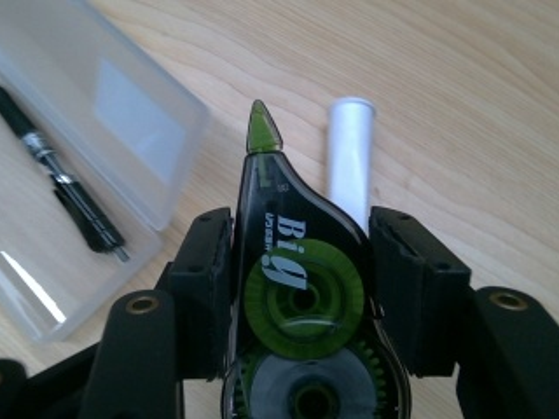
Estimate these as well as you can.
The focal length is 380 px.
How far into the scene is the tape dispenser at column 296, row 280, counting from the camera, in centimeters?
8.9cm
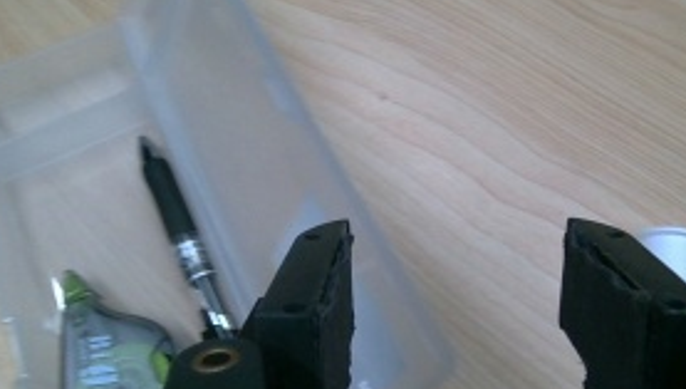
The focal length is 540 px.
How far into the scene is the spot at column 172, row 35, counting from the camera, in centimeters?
27.2cm
